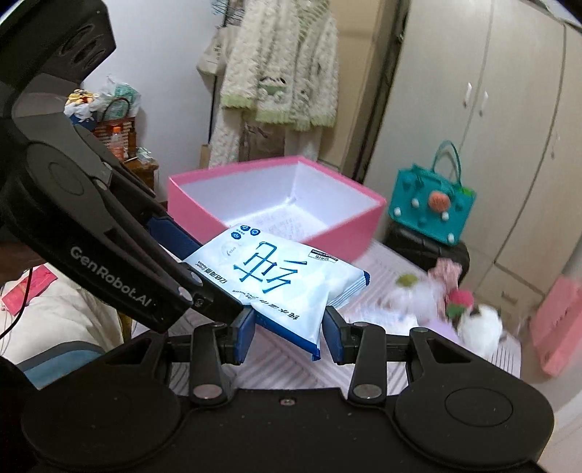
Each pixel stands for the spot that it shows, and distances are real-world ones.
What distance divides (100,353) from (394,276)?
24.24 inches

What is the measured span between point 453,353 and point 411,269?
42.9 centimetres

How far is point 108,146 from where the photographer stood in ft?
2.798

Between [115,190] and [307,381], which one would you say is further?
[307,381]

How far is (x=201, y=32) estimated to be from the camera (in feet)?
3.430

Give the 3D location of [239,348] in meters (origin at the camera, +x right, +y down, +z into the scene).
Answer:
(-0.020, 0.039, 0.104)

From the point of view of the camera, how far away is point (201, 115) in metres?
1.388

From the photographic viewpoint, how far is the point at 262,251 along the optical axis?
0.193m

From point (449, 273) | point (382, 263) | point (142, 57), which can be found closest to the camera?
point (449, 273)

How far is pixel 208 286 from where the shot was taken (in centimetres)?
12.2

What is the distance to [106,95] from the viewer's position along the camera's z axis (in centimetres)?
82.9

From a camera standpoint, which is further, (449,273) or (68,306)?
(68,306)

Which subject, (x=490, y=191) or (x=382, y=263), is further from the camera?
(x=490, y=191)

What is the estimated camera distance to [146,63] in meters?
0.966

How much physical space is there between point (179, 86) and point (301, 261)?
1.466m

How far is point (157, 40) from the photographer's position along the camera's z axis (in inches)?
36.16

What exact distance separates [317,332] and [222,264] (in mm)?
80

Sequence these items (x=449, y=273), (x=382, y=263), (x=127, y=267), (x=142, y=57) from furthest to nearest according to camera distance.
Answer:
1. (x=142, y=57)
2. (x=382, y=263)
3. (x=449, y=273)
4. (x=127, y=267)

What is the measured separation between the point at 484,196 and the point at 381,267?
2.542ft

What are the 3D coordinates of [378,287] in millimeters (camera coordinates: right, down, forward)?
(142, 56, 405)

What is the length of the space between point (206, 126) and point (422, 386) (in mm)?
1679

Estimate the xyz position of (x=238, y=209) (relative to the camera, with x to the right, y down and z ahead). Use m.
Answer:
(-0.085, -0.073, 0.463)

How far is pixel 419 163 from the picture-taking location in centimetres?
96.1
